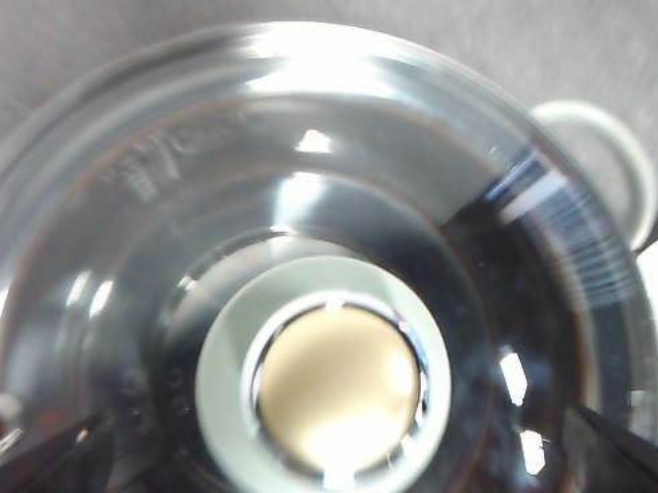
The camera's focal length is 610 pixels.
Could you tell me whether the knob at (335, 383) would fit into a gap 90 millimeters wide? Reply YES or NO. YES
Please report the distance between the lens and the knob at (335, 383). Close to 0.145 meters.
